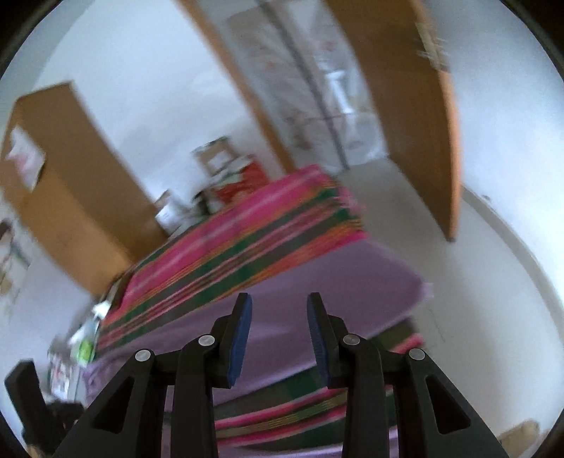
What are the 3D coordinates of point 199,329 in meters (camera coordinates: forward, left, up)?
(0.306, 0.129, -0.137)

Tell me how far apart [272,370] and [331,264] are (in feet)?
0.504

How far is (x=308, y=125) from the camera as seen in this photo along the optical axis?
1473mm

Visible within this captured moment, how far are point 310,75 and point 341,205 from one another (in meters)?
1.412

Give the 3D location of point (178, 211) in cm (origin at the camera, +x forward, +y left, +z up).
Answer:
(141.6, 73.1, 21.3)

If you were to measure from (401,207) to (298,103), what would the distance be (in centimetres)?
102.2

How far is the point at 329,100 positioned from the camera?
4.420ft

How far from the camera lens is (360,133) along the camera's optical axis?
5.025ft

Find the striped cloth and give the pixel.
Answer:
[247, 229]

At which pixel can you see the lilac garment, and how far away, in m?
(335, 282), 0.260 m

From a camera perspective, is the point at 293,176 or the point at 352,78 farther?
the point at 352,78

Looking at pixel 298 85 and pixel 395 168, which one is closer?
pixel 298 85

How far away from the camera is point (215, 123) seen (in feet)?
3.787

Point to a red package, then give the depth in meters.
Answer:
[243, 176], 1.127 meters

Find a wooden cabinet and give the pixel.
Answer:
(63,183)

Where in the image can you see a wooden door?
[416, 105]

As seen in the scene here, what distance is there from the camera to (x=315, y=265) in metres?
0.295

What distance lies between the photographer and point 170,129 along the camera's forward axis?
112.7 centimetres

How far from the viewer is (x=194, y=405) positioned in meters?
0.046

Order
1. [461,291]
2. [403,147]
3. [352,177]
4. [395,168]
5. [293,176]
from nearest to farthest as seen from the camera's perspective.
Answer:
[293,176] < [461,291] < [403,147] < [395,168] < [352,177]

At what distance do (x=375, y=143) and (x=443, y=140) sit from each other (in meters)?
1.094

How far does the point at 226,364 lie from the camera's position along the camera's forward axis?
0.221ft
